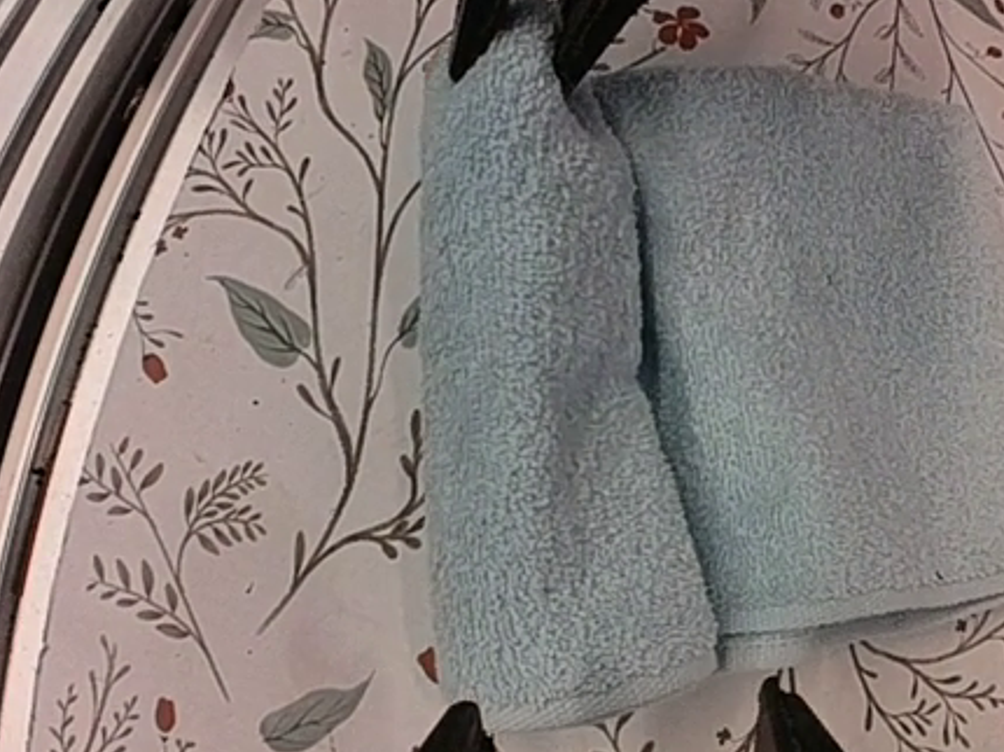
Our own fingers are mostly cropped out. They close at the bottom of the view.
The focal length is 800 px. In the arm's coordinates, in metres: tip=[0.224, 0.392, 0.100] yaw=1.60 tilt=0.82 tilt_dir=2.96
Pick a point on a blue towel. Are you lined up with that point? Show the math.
Blue towel: pixel (738, 435)
Going straight down, the gripper lands at: (571, 696)
Error right in the picture ≈ 0.044 m
Error up in the picture ≈ 0.056 m
Picture right, in the arm's axes = (cos(yaw), sin(yaw)) = (cos(1.60), sin(1.60)) = (-0.029, 1.000)
Picture up, in the arm's axes = (-sin(yaw), cos(yaw)) = (-1.000, -0.029)
Move = error right × picture right + error up × picture up = 0.044 × (-0.029, 1.000) + 0.056 × (-1.000, -0.029) = (-0.057, 0.042) m
Goal = tip + move = (0.224, 0.392) + (-0.057, 0.042) = (0.167, 0.434) m
Length of the move = √((-0.057)² + 0.042²) = 0.071 m
Lined up (within 0.02 m)? 0.071 ≥ 0.02, so no
